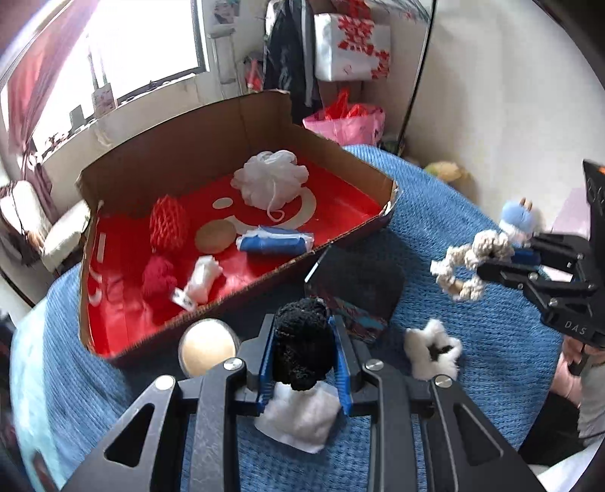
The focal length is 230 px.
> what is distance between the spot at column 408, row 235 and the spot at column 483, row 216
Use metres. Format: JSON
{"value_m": 0.179}
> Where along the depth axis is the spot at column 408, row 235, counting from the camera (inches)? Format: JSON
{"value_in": 10.9}
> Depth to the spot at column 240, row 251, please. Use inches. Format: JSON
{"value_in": 10.3}
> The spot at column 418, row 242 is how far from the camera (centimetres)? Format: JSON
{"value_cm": 27.1}
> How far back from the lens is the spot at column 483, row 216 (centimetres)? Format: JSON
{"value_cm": 30.5}
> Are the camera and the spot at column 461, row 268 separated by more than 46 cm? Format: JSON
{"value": false}
